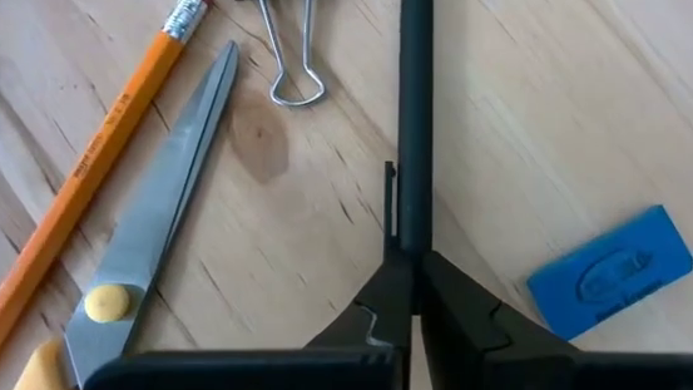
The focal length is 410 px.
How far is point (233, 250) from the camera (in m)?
0.11
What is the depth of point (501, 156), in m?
0.12
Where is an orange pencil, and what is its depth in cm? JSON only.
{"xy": [49, 237], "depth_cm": 10.8}
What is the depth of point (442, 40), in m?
0.12
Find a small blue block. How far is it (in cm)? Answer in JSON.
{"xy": [637, 258], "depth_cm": 11.3}
